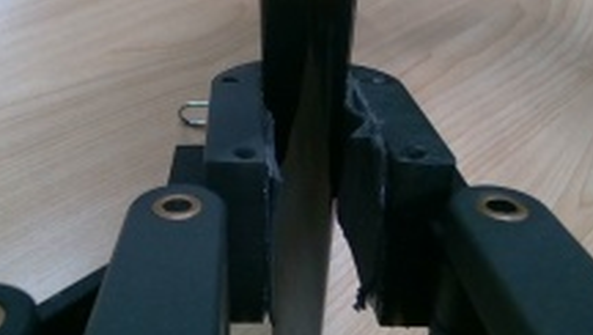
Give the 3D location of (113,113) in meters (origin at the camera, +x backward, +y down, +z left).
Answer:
(-0.288, -0.027, 0.091)

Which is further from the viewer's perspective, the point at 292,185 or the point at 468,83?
the point at 468,83

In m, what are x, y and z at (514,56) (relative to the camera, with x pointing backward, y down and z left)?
(-0.436, -0.081, -0.155)

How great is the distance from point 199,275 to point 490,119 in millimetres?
349

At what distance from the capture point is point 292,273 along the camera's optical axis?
11.1 centimetres

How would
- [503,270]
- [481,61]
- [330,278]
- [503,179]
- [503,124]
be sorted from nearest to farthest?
[503,270] < [330,278] < [503,179] < [503,124] < [481,61]

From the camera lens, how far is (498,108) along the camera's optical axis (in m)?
0.393

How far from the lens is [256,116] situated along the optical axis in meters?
0.091

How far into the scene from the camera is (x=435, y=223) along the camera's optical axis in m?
0.083

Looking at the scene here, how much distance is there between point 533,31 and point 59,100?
357mm

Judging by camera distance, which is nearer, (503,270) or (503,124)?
(503,270)

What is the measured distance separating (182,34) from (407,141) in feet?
0.904

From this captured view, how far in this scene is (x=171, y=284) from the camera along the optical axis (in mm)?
62

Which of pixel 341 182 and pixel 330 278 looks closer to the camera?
pixel 341 182

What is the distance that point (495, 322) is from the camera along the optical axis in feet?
0.212

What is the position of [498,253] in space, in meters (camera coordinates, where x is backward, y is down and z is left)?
(-0.068, 0.009, -0.022)

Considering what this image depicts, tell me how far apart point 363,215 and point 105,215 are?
19.1 cm

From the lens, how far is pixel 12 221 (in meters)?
0.240

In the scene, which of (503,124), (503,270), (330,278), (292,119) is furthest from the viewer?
(503,124)

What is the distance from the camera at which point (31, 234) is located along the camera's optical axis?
0.786 ft

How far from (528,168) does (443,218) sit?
0.310 m

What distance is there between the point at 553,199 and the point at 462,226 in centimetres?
31.0

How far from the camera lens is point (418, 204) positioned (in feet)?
0.269
